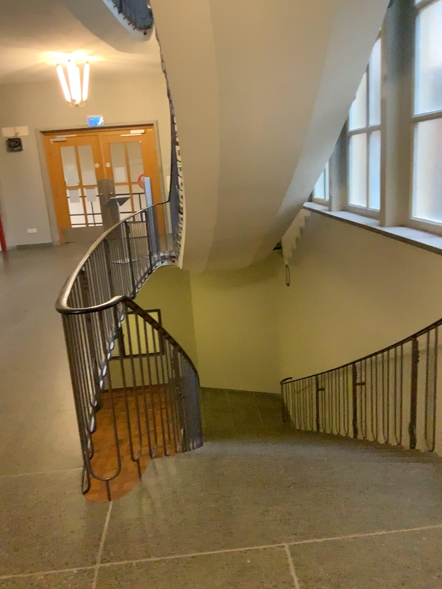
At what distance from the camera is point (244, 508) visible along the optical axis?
2100 millimetres

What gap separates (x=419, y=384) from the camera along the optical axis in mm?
3676

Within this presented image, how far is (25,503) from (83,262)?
1854 mm

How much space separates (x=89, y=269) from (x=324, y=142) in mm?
2538

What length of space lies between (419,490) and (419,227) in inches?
103

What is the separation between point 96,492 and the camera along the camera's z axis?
89.0 inches

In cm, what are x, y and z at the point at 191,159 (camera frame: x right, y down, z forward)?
(-27, -120, 453)

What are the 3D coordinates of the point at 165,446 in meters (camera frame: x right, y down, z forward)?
(-0.31, 0.91, 2.80)

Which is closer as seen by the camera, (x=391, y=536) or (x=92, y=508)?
(x=391, y=536)

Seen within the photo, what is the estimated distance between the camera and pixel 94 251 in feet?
12.7

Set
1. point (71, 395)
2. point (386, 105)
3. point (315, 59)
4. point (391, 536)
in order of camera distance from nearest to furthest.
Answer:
point (391, 536) < point (71, 395) < point (315, 59) < point (386, 105)

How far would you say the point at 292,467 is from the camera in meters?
2.37

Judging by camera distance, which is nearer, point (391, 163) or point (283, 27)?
point (283, 27)

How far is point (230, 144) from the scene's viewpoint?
14.4ft

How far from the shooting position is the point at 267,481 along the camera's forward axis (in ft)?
7.49

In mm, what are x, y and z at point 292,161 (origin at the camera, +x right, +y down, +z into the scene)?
(710, -1246, 4789)

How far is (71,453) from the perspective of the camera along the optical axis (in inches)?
103

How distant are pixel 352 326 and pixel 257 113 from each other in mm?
2312

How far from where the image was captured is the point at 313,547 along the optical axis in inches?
73.0

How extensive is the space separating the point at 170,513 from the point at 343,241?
3.52 m

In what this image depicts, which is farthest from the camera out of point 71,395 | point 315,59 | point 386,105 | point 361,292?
point 361,292

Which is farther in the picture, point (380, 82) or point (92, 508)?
point (380, 82)

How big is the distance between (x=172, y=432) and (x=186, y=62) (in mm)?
2534
